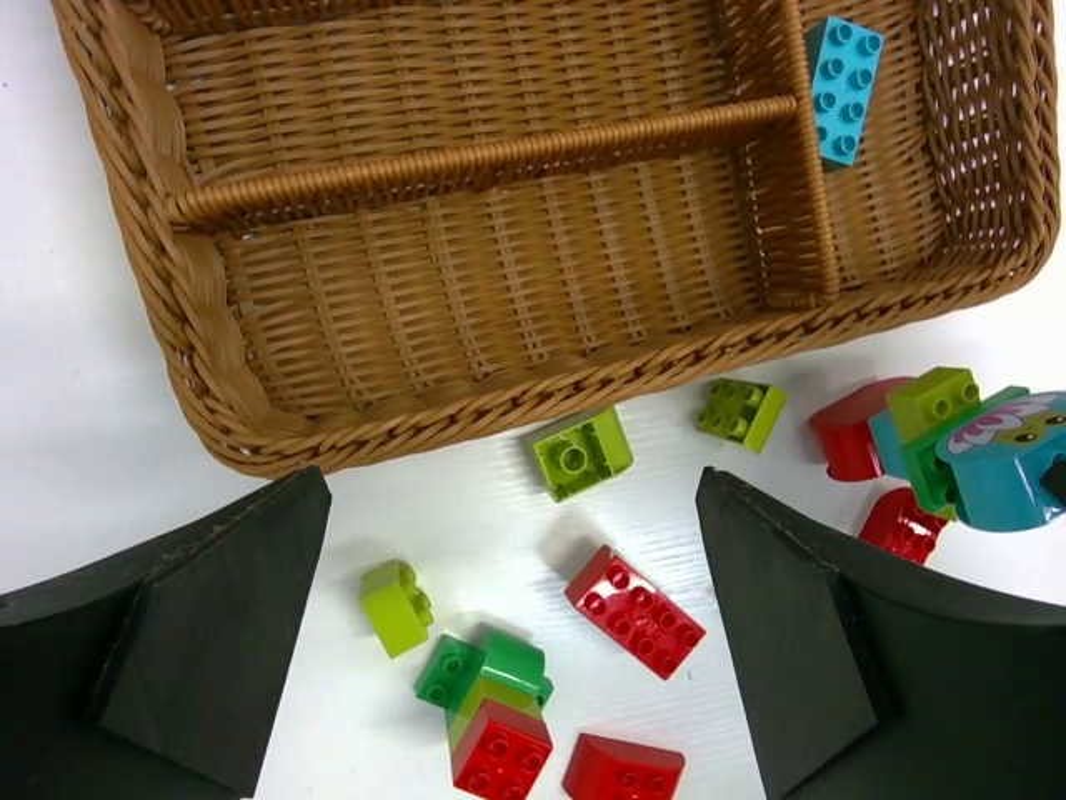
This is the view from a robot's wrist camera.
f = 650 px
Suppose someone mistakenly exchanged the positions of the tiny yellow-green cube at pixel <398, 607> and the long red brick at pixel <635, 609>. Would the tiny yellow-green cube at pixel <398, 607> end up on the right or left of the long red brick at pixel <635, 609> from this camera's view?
right
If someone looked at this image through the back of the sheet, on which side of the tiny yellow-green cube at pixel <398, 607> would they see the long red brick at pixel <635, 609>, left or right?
left
